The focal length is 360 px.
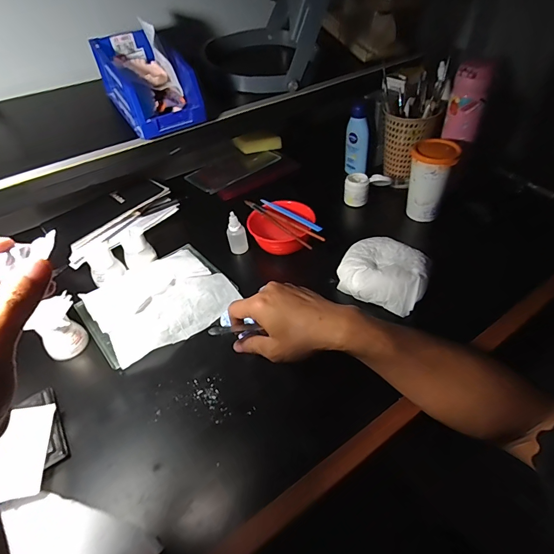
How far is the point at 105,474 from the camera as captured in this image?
38.7cm

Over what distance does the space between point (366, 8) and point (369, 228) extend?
0.452 meters

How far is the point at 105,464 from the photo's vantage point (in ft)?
1.299

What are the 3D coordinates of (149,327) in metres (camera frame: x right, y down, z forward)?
(-0.174, 0.069, 0.504)

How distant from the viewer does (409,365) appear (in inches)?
14.13

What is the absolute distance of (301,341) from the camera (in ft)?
1.227

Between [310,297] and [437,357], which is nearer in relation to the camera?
[437,357]

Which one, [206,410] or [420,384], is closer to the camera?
[420,384]

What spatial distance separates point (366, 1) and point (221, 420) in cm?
82.3

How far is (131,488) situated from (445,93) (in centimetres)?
77.6

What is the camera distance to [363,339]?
1.175 ft

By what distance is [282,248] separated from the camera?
57.7 centimetres

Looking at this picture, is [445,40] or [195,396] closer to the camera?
[195,396]

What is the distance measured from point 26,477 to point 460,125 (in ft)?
2.484

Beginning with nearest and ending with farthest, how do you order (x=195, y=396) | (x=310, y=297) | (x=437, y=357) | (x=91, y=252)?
(x=437, y=357) < (x=310, y=297) < (x=195, y=396) < (x=91, y=252)

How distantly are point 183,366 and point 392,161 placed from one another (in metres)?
0.527

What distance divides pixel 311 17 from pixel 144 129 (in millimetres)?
318

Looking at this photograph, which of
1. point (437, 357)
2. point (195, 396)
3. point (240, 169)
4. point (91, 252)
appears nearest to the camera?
point (437, 357)

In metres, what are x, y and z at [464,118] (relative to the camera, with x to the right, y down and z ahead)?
(0.311, -0.263, 0.583)

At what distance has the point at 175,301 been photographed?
1.745 feet

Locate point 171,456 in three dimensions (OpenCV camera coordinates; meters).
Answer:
(-0.112, 0.193, 0.395)

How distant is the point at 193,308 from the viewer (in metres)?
0.524

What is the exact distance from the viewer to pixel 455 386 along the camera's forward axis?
13.81 inches
